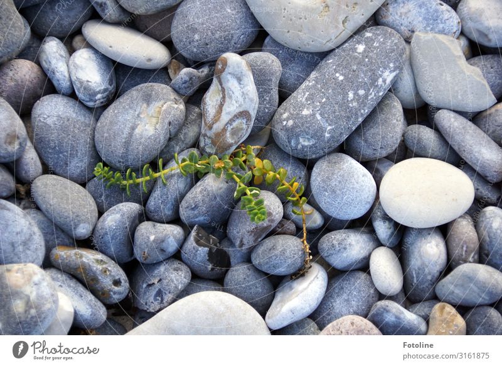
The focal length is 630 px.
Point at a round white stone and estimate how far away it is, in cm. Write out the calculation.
Pixel: (425, 193)
Opposite edges: (379, 192), (474, 193)
Apparent size = sqrt((474 - 379)^2 + (193 - 192)^2) = 95 px
Real size ≈ 5.9 cm
Depth = focal length * real size / apparent size = 630 * 5.9 / 95 = 39.1 cm
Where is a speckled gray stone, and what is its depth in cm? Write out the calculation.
Pixel: (339, 93)
Opposite edges: (284, 149), (397, 34)
Apparent size = sqrt((397 - 284)^2 + (149 - 34)^2) = 161 px
Real size ≈ 10.3 cm
Depth = focal length * real size / apparent size = 630 * 10.3 / 161 = 40.3 cm
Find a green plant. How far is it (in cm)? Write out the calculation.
Pixel: (228, 169)
Opposite edges: (98, 163), (305, 197)
Apparent size = sqrt((305 - 98)^2 + (197 - 163)^2) = 210 px
Real size ≈ 13.1 cm
Depth = focal length * real size / apparent size = 630 * 13.1 / 210 = 39.3 cm
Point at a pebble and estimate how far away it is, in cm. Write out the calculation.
Pixel: (205, 317)
Opposite edges: (127, 334), (259, 315)
Apparent size = sqrt((259 - 127)^2 + (334 - 315)^2) = 133 px
Real size ≈ 8.0 cm
Depth = focal length * real size / apparent size = 630 * 8.0 / 133 = 37.9 cm
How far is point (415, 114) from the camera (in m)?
0.433
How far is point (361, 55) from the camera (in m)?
0.402
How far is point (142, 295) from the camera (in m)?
0.397
